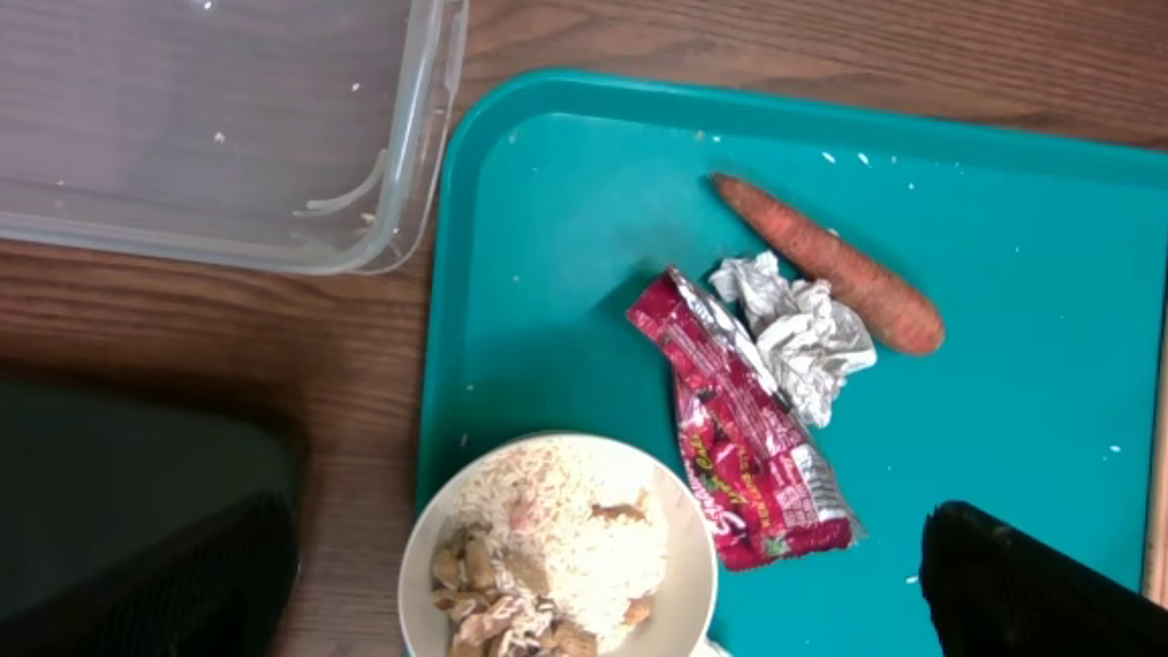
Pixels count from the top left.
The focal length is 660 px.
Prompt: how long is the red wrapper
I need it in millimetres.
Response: 130mm

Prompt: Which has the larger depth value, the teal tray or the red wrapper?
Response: the teal tray

